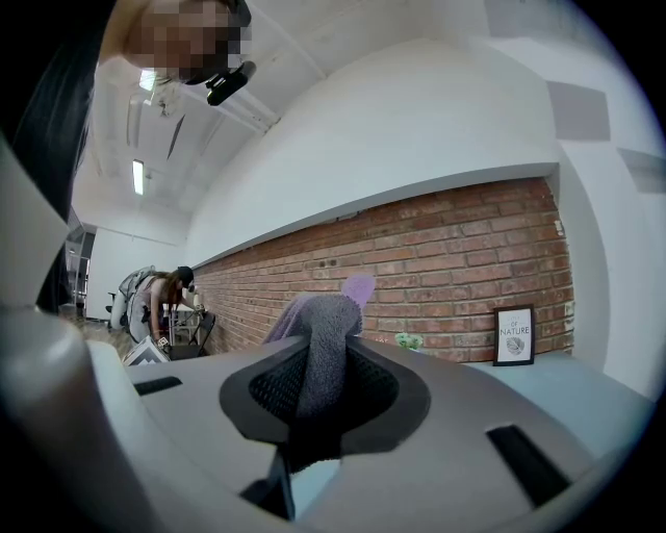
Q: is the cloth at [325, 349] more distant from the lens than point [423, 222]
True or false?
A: false
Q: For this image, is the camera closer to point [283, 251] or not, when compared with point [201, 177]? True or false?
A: true
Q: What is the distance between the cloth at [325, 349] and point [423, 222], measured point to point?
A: about 26.7in
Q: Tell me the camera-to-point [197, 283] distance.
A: about 100.0in
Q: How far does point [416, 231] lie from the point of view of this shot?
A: about 23.7in
